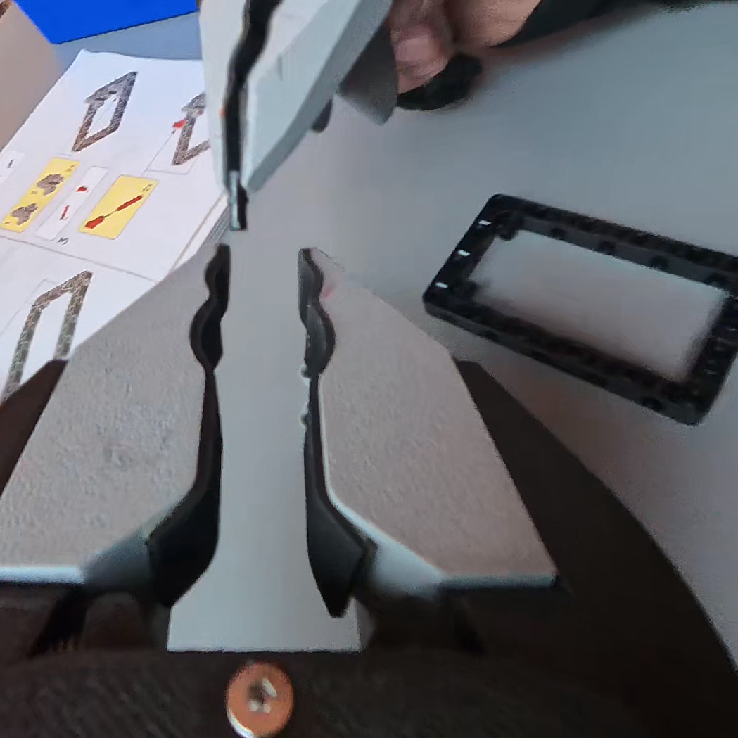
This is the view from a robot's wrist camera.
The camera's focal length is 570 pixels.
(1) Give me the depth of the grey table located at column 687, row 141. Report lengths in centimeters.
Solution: 22.8 centimeters
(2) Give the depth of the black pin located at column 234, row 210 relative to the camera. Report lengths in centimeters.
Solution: 14.6 centimeters
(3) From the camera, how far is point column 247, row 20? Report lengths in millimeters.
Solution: 143 millimeters
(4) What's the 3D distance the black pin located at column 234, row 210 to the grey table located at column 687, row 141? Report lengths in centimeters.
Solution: 17.9 centimeters
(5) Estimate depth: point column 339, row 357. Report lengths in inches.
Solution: 3.8 inches
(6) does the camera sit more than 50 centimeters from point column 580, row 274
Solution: no
